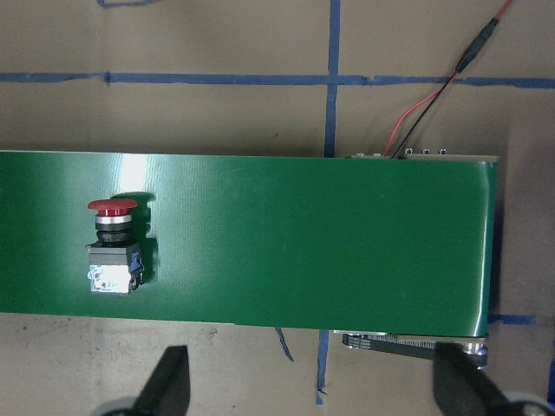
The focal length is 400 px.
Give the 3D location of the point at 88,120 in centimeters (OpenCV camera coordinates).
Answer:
(-20.2, -9.2, 42.6)

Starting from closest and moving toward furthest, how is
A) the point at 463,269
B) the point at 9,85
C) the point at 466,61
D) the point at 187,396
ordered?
1. the point at 187,396
2. the point at 463,269
3. the point at 466,61
4. the point at 9,85

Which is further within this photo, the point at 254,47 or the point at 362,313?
the point at 254,47

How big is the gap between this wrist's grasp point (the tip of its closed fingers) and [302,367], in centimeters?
29.3

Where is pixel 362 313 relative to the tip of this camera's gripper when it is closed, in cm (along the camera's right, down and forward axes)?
(6.0, 3.4, 19.0)

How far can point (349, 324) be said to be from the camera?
0.351 meters

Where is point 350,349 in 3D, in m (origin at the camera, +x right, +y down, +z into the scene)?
(0.075, 0.150, 0.426)

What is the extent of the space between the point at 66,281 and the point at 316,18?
347mm

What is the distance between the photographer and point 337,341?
42.6cm

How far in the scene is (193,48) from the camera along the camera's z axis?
0.414m

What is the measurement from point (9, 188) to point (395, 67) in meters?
0.382

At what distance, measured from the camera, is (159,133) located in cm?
42.2

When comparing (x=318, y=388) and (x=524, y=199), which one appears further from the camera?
(x=318, y=388)

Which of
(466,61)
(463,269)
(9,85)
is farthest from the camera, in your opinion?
(9,85)

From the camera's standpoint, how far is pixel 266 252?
35.3cm

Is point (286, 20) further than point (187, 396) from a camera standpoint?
Yes

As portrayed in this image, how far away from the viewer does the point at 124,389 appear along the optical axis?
0.445 meters

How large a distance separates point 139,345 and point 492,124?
43.5cm

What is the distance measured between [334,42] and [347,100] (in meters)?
0.059

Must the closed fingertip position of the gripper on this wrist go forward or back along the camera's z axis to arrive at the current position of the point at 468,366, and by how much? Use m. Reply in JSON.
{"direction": "back", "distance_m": 0.035}

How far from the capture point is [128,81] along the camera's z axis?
42.0 centimetres

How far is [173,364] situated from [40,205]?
30.1 cm

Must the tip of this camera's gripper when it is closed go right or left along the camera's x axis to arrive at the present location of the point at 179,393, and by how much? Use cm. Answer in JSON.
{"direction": "left", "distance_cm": 4.5}

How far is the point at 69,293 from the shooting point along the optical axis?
1.207 feet

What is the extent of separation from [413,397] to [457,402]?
0.341 metres

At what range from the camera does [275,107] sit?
16.24 inches

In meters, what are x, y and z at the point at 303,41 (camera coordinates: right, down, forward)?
(0.025, -0.168, 0.406)
